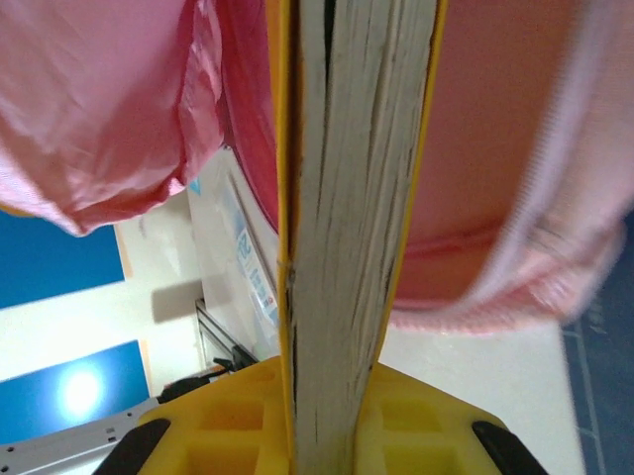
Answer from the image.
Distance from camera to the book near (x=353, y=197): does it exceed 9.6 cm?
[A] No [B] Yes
[A] No
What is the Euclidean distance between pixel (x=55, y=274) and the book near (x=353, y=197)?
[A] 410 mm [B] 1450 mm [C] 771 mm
[C] 771 mm
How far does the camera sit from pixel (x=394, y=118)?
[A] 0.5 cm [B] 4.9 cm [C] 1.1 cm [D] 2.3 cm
[B] 4.9 cm
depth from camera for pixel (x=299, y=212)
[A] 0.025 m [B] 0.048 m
[B] 0.048 m
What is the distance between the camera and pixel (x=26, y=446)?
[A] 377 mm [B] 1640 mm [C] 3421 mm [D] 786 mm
[A] 377 mm
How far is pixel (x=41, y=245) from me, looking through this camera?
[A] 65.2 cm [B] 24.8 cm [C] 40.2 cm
[A] 65.2 cm
